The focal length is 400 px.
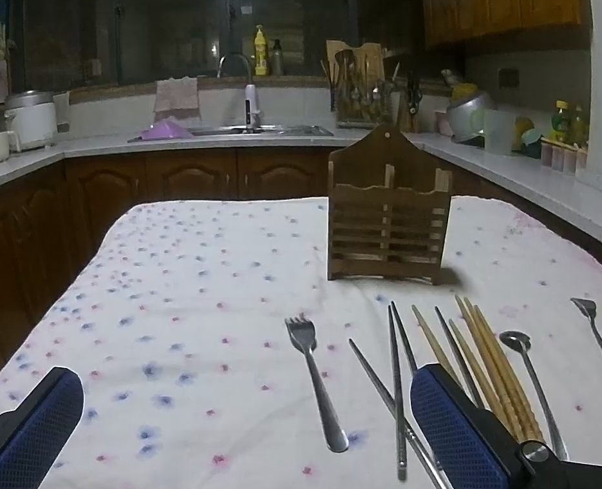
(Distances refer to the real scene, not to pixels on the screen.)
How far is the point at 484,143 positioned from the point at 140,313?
4.641 feet

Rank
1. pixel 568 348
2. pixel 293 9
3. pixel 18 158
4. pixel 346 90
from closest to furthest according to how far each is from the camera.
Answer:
pixel 568 348 → pixel 18 158 → pixel 346 90 → pixel 293 9

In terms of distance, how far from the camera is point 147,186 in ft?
4.71

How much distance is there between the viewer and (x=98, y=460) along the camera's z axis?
208 mm

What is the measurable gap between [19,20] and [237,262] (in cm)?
237.8

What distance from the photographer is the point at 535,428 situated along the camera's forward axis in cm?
24.6

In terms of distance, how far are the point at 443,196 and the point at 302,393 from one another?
0.28 meters

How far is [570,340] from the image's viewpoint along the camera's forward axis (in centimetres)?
35.2

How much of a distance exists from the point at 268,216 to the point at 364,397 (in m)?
0.45

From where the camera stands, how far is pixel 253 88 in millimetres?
1741

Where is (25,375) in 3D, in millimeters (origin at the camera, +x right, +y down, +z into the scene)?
(-236, 116, 271)

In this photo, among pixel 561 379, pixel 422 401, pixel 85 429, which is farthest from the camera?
pixel 561 379

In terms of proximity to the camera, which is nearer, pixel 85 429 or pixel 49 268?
pixel 85 429

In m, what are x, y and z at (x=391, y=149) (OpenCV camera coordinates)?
(0.117, -0.120, 0.486)

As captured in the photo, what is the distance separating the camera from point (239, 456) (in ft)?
0.76

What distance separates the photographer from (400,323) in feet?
1.28

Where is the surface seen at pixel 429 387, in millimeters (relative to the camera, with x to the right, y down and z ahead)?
(36, 38, 100)

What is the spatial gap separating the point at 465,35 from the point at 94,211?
5.743 feet

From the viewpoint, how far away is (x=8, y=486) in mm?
53

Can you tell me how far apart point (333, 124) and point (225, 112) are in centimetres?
54.1

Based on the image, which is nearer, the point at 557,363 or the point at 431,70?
the point at 557,363

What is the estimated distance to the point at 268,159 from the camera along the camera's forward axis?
4.740 feet

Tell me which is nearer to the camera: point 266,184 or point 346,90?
point 266,184
